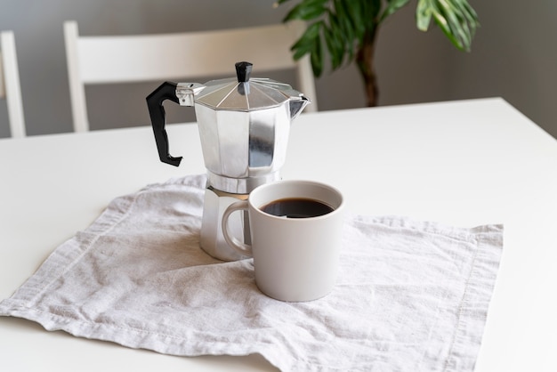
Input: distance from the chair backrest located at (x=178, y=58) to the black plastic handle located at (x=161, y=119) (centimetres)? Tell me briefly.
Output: Roughly 69.2 cm.
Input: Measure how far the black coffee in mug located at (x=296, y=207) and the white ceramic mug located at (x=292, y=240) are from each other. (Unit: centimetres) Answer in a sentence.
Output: It's about 6.5 cm.
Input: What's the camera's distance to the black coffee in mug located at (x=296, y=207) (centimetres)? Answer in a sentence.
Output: That's 103.9 cm.
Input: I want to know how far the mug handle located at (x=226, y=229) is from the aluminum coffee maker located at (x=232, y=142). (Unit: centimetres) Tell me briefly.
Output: roughly 8.7 cm
